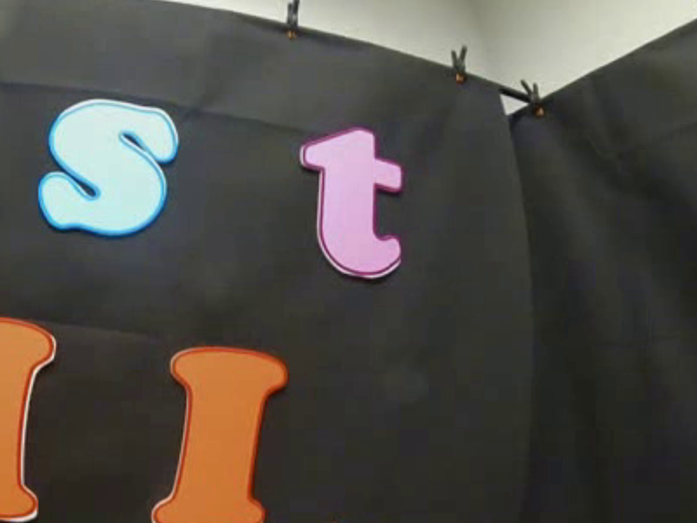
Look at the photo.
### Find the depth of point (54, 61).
78.9 centimetres

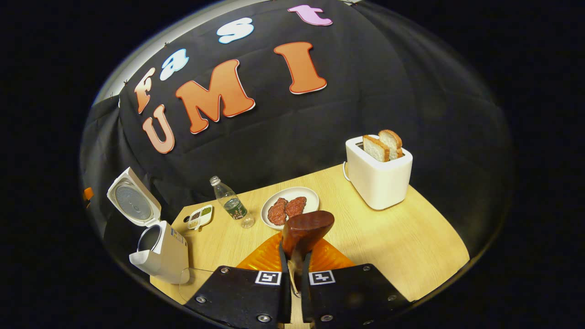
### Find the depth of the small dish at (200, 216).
58.8 centimetres

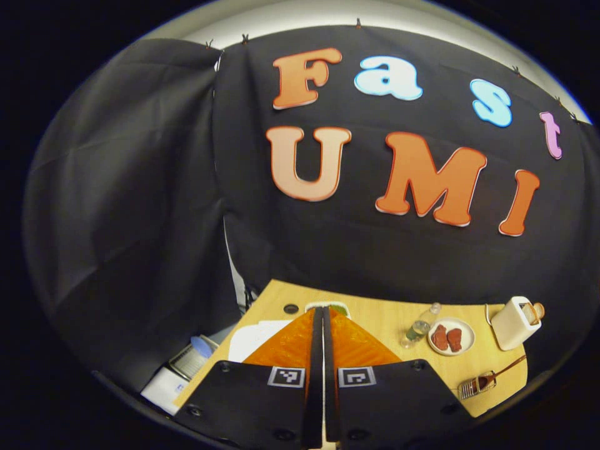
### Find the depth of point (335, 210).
70.0 centimetres

